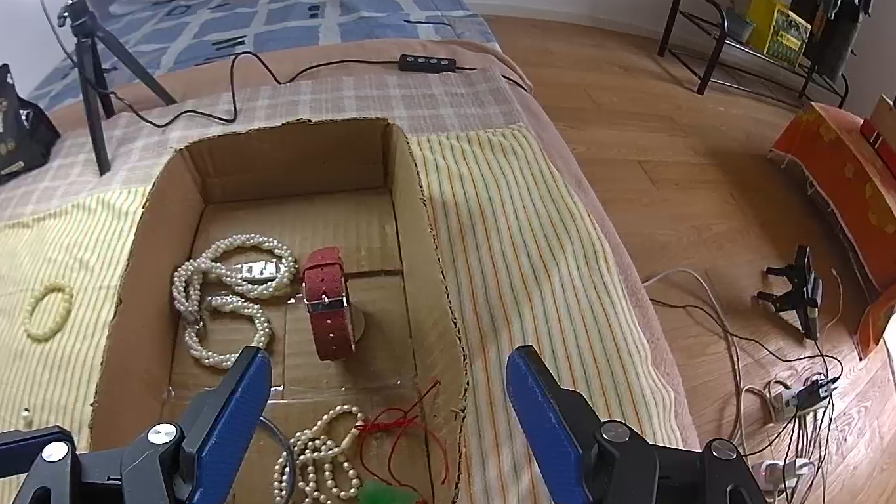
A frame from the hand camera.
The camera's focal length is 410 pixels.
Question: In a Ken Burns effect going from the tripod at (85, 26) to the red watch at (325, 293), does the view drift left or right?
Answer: right

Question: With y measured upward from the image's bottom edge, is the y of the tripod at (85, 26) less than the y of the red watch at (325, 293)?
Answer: no

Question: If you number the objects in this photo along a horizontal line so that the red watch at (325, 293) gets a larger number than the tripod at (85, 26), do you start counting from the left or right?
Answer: left

